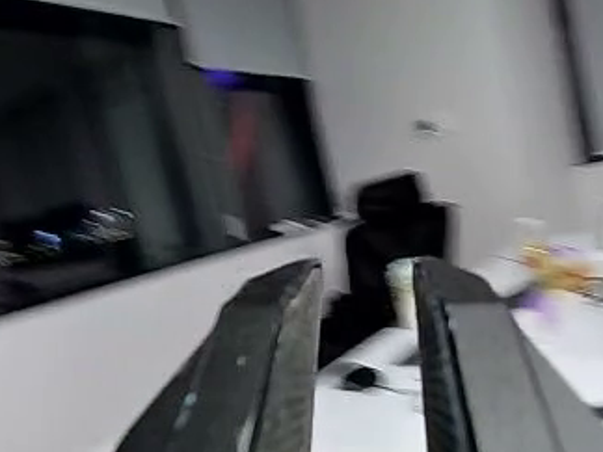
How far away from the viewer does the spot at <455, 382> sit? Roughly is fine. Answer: It's about 6 cm away.
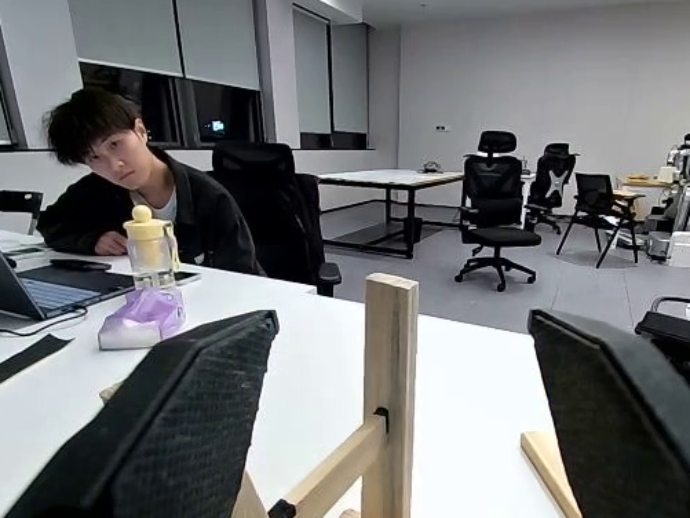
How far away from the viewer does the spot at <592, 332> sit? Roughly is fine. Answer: It's about 7 cm away.
